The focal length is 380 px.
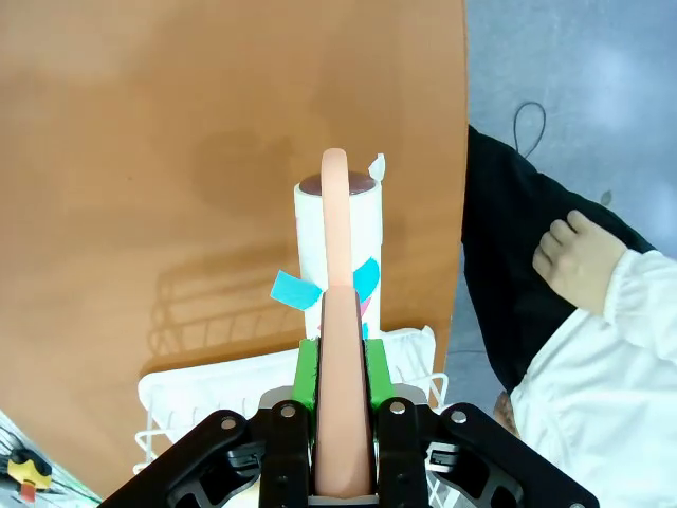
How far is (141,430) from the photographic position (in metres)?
0.394

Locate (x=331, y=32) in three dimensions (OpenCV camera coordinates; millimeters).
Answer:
(-4, -147, 219)

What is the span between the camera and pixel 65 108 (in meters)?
0.199

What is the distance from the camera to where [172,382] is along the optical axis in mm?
349

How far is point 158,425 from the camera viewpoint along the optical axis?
38.7cm

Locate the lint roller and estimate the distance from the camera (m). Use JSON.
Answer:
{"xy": [339, 238], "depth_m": 0.154}

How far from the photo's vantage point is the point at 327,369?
121 millimetres

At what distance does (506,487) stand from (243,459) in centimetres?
7.0

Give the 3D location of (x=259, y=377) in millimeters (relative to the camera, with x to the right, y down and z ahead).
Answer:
(-79, 118, 368)

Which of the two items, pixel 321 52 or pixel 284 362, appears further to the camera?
pixel 284 362

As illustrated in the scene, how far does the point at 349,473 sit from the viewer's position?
0.090 m

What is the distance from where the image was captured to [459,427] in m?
0.095

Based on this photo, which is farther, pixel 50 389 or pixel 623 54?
pixel 623 54

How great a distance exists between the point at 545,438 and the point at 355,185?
463 millimetres

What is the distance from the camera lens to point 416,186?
29.6 centimetres

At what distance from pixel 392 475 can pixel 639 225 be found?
7.105 ft

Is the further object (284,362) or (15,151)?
(284,362)

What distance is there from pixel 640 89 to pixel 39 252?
1.890m
